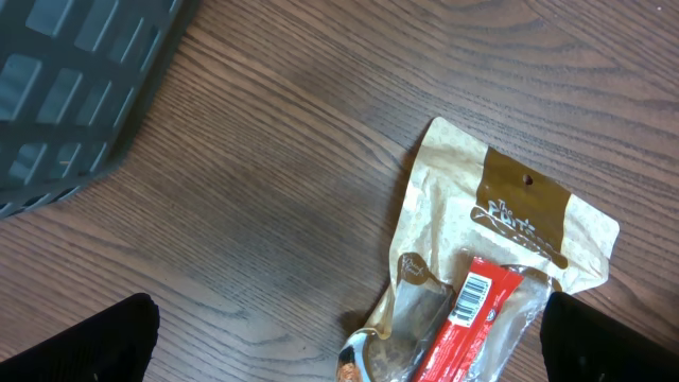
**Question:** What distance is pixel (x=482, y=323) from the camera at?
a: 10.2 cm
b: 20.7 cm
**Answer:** b

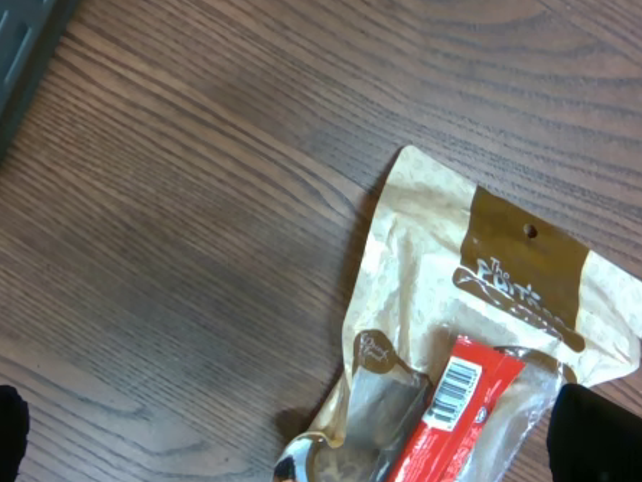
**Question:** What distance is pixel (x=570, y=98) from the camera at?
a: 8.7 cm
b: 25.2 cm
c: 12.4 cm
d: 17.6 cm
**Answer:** b

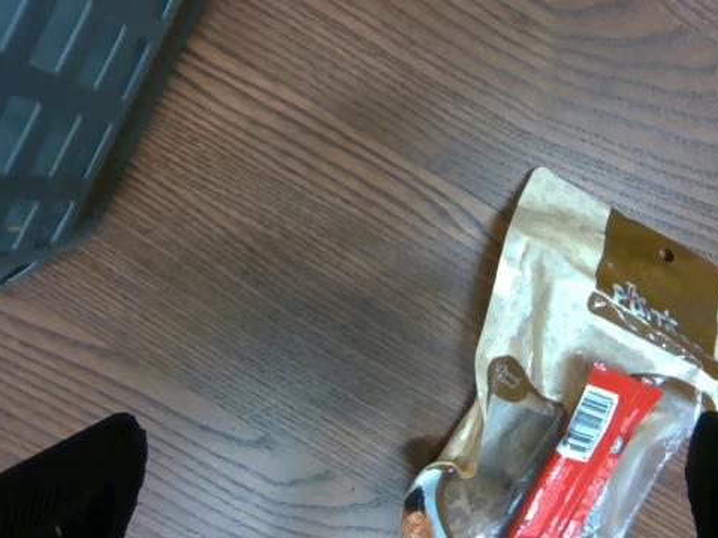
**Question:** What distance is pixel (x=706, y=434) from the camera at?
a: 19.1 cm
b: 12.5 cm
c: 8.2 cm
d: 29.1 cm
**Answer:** c

